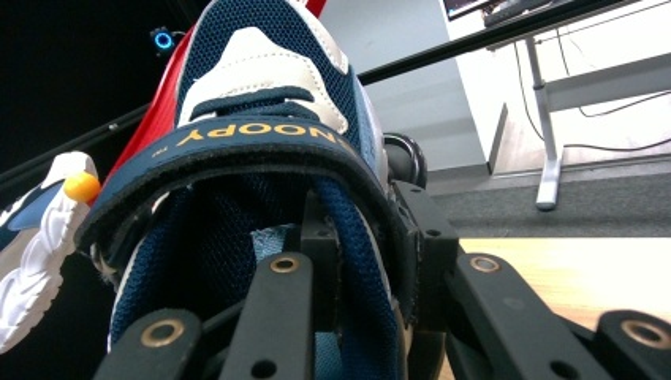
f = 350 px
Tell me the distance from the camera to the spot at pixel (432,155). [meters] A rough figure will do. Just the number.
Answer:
1.9
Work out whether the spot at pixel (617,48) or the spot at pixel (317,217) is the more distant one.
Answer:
spot at pixel (617,48)
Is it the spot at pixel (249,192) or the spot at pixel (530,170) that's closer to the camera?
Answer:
spot at pixel (249,192)
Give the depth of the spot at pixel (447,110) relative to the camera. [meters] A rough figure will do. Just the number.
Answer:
1.7
